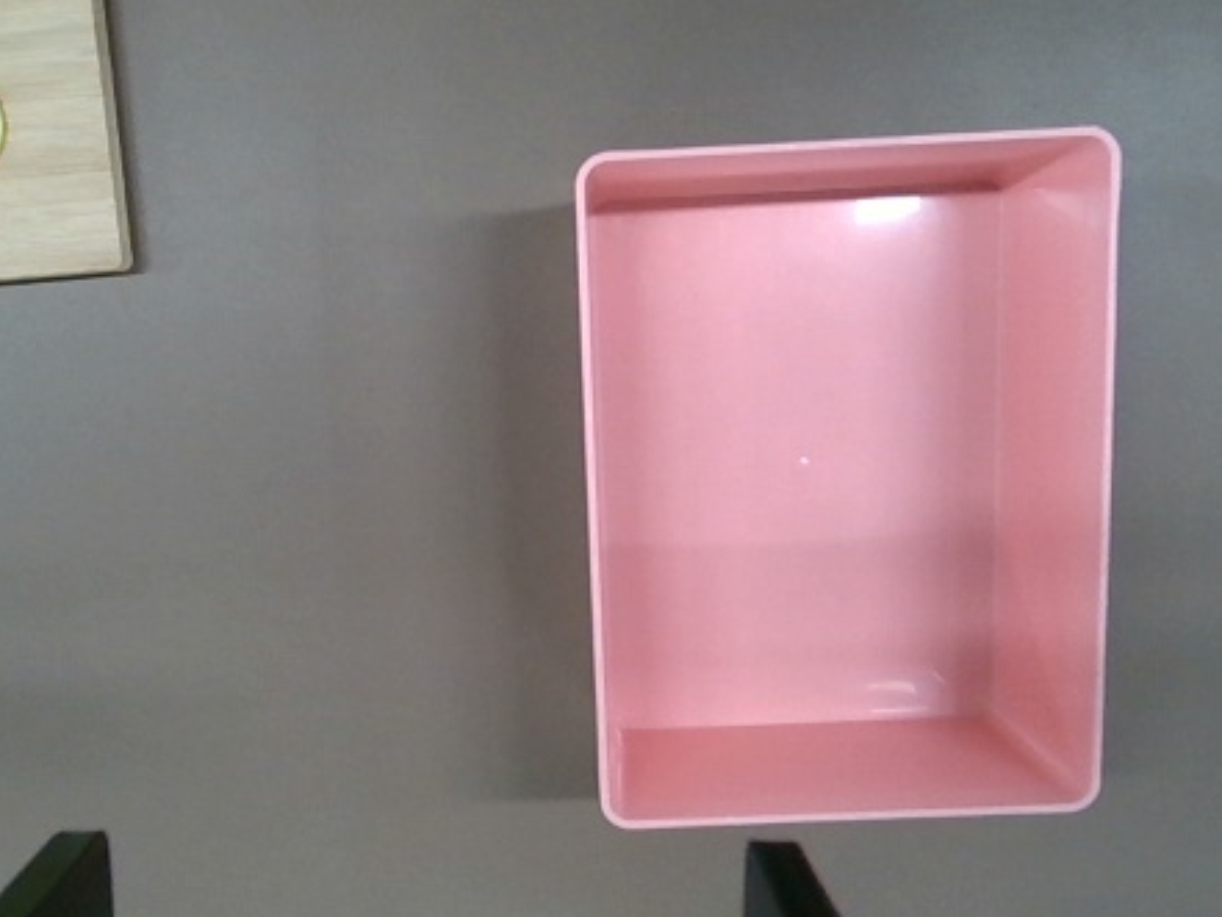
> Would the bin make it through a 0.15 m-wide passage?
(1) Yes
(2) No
(2)
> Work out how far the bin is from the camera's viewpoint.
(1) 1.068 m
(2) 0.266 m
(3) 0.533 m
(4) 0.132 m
(3)
